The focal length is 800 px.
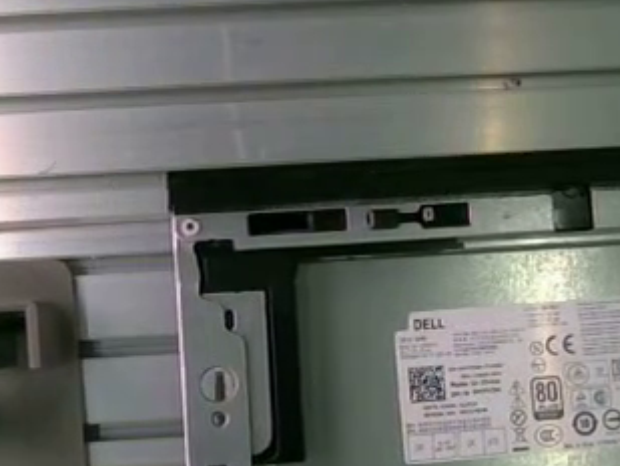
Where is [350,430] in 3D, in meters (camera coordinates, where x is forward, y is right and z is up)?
(0.220, 0.011, -0.055)

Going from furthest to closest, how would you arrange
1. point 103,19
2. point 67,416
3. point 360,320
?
point 103,19, point 67,416, point 360,320

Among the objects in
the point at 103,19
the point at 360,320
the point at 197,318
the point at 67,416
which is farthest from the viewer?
the point at 103,19

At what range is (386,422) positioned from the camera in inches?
8.72

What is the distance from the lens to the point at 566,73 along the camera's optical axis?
411 mm

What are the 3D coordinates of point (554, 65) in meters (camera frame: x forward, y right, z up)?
(0.411, 0.118, 0.081)

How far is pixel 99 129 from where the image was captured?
376 millimetres

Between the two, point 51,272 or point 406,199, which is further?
point 51,272

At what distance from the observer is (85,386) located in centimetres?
36.1

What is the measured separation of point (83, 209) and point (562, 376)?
0.233m

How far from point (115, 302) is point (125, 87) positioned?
0.103 meters

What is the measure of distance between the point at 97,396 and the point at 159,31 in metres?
0.177

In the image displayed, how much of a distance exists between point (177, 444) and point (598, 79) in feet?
0.890

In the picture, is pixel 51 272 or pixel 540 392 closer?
pixel 540 392

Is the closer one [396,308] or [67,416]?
[396,308]

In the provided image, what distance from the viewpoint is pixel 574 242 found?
0.233 metres

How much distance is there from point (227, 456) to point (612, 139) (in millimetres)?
288

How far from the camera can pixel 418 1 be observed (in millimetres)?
405

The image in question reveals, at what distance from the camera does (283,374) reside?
0.679ft

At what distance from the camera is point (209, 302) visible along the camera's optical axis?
0.204 meters

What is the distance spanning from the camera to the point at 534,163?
0.225 m

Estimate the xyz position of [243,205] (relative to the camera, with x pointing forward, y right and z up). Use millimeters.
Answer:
(213, -18, 7)
